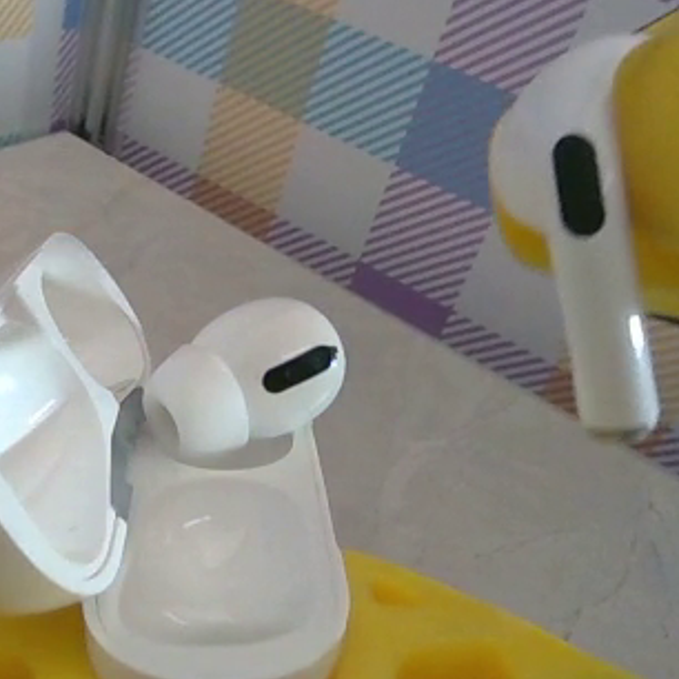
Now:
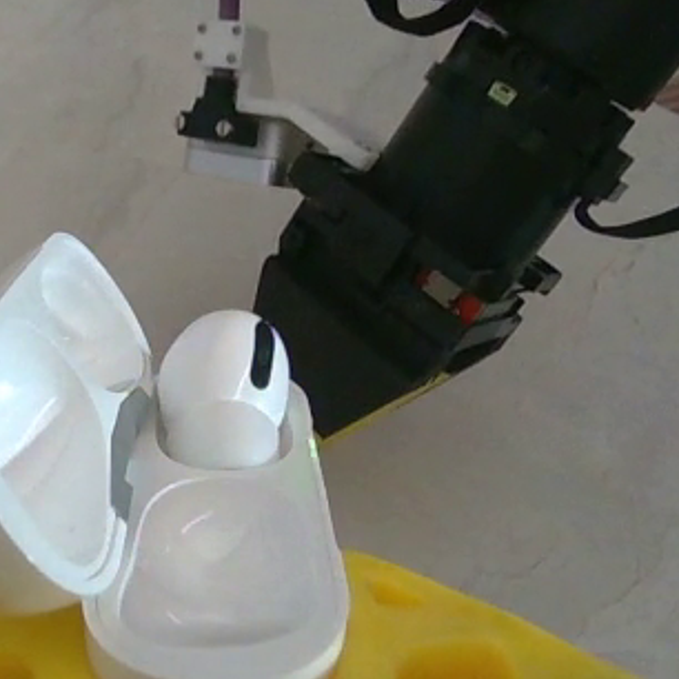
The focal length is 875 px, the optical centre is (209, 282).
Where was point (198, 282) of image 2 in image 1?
hidden
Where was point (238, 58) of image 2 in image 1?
hidden
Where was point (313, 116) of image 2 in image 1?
hidden
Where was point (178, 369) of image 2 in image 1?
moved
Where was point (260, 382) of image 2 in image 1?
moved
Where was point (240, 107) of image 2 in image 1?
hidden
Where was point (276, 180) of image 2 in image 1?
hidden
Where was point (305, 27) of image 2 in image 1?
hidden
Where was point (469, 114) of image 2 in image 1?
moved
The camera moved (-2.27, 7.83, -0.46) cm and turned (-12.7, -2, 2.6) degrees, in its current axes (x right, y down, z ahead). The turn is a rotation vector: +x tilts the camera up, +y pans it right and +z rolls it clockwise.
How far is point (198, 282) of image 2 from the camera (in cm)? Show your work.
Match in image 1: hidden, so can't triangulate
Estimated depth: about 38.8 cm
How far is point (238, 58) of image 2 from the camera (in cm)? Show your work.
Match in image 1: hidden, so can't triangulate
Estimated depth: about 28.4 cm
